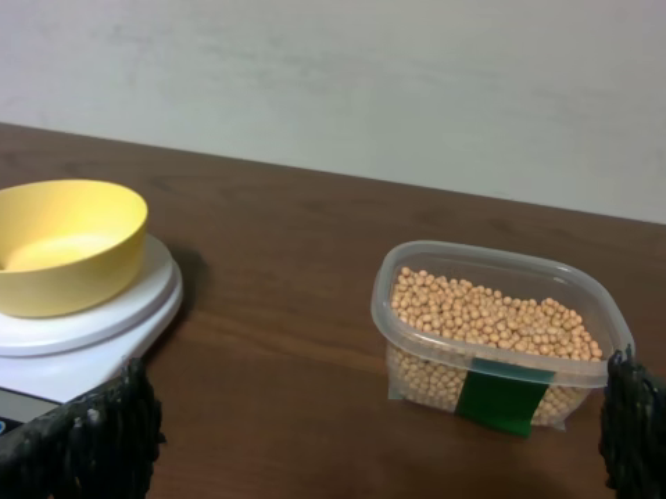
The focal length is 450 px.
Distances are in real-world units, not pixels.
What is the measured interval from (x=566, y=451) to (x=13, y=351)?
33.4 centimetres

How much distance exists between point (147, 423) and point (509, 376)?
19.5cm

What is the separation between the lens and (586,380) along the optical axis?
22.5 cm

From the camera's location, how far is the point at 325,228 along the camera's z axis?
1.592ft

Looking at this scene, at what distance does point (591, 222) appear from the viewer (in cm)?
52.1

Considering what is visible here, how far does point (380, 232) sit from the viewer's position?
48.4 cm

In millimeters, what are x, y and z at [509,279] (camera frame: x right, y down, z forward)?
(125, 21, 308)

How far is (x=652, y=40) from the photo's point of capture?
0.459m

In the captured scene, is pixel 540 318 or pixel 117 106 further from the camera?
pixel 117 106

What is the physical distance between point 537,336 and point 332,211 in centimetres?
30.4

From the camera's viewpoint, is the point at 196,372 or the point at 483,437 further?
the point at 196,372

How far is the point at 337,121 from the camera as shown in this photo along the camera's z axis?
577mm

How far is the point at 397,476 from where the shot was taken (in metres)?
0.252

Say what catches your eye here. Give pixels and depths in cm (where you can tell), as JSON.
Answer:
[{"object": "clear plastic tub", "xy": [410, 363]}, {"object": "pale yellow bowl", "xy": [45, 243], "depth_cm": 33.7}, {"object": "white scale", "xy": [15, 363], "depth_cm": 27.7}, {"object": "green label", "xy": [501, 397], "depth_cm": 25.5}]

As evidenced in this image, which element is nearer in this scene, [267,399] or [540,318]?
[540,318]

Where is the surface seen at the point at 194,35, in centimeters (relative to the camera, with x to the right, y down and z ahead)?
(-16.6, -26.1, 56.0)

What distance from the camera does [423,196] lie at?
56.3 cm
